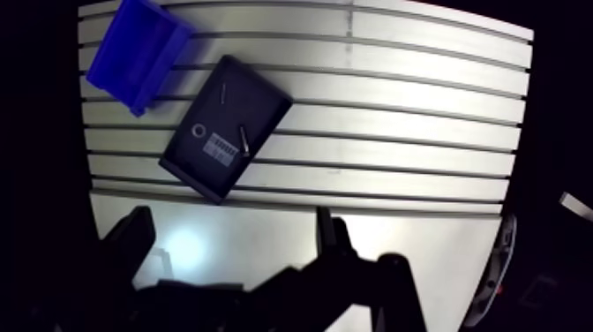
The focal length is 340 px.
[request] distance from camera to pixel 251,147?
A: 48.2 inches
B: 20.9 inches
C: 31.8 inches
D: 13.8 inches
[reply] B
[request] Judging by depth only, is pixel 288,111 nearer to the viewer than pixel 536,277?
A: No
B: Yes
[reply] B
[request] What's the camera depth reading for pixel 230,230?
A: 23.1 inches
B: 94.7 inches
C: 46.7 inches
[reply] A
[request] Quick one: depth of pixel 471,28?
A: 4.5 inches
B: 9.0 inches
C: 35.5 inches
D: 17.8 inches
[reply] D
